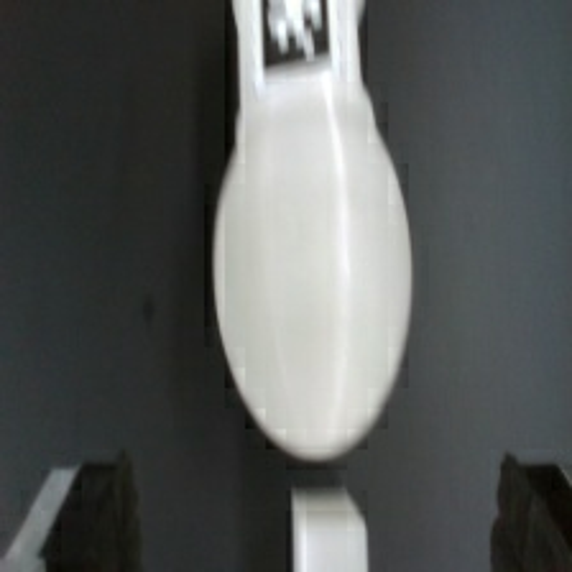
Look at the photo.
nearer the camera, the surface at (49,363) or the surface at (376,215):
the surface at (376,215)
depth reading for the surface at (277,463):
15 centimeters
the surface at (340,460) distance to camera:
15 centimeters
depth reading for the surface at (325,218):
10 centimeters
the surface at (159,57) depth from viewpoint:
16 centimeters
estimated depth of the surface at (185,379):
15 centimeters
